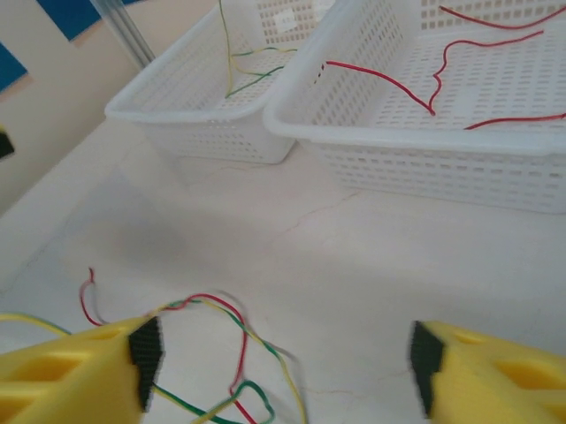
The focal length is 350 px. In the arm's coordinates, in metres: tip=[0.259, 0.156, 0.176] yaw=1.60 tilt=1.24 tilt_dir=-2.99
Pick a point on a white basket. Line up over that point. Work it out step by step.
White basket: pixel (374, 137)
Where the gripper would land: below the image
Error right in the image: about 0.041 m
Error up in the image: about 0.152 m
Image right, in the arm's axes = (cos(yaw), sin(yaw)) = (cos(1.60), sin(1.60)) = (-0.029, 1.000)
Image up, in the arm's axes = (-sin(yaw), cos(yaw)) = (-1.000, -0.029)
Move = error right * image right + error up * image up = 0.041 * (-0.029, 1.000) + 0.152 * (-1.000, -0.029) = (-0.153, 0.037) m
New position = tip + move = (0.259, 0.156) + (-0.153, 0.037) = (0.106, 0.193) m
Distance to move = sqrt((-0.153)^2 + 0.037^2) = 0.157 m
Already lined up (within 0.02 m)? 0.157 >= 0.02, so no
